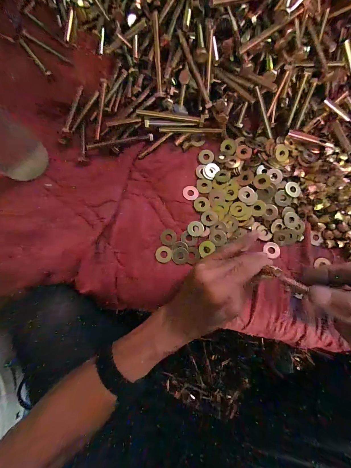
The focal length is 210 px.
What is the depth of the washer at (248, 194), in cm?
32.5
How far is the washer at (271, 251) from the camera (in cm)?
32.3
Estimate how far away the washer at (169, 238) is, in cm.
32.2
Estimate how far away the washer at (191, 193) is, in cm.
33.6
